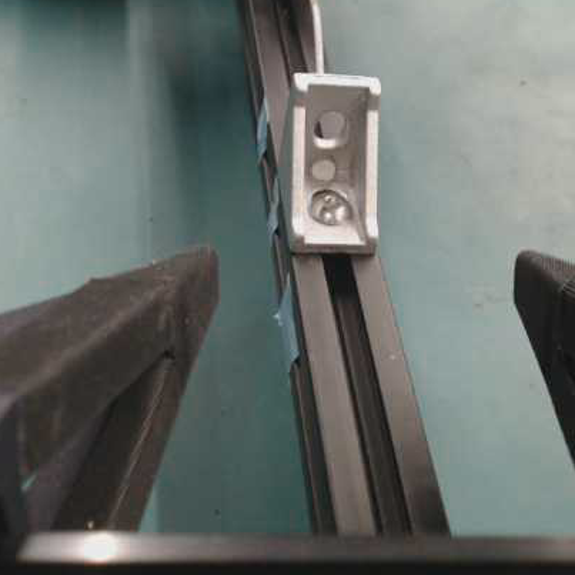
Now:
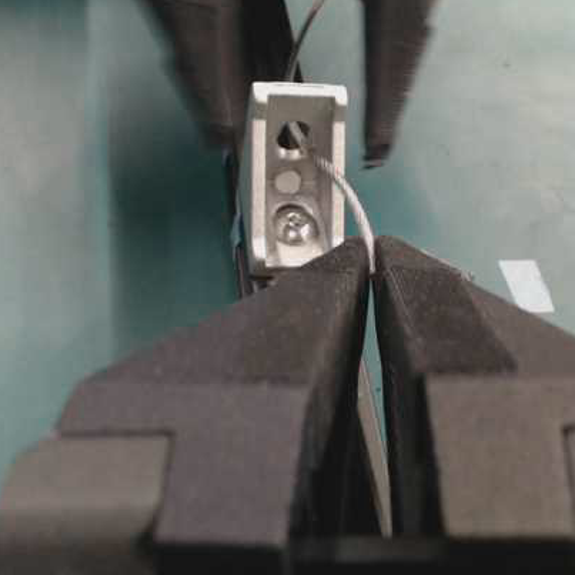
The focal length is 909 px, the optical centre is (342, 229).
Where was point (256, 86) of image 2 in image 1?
[297, 76]
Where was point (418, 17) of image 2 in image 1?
moved
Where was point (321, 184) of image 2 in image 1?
[355, 172]
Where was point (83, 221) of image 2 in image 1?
[126, 216]
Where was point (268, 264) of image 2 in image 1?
[307, 241]
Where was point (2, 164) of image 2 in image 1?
[49, 164]
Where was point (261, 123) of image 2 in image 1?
[302, 110]
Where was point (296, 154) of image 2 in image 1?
[331, 143]
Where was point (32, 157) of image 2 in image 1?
[77, 158]
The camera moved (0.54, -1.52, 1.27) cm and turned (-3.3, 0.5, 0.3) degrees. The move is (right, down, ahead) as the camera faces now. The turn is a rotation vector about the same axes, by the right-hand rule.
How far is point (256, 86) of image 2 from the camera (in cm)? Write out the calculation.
Match in image 1: (297, 76)
Lens distortion: small
With the camera's turn undone = (297, 76) rotated by (3.3, -0.5, -0.3) degrees = (288, 22)
Shift in y = 22 - 86 = -64 px
Pixels from centre = 22 - 229 = -207 px
Depth = (focal length × move down - pixels from centre × move ahead) / shift = (909 × (-1.52) - (-207) × 1.27) / (-64) = (-1381.68 - (-262.89)) / (-64) = -1118.79 / (-64) = 17.5 cm
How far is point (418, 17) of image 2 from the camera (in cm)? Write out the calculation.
Match in image 1: it moved, so can't triangulate
Estimated depth ≈ 16.7 cm
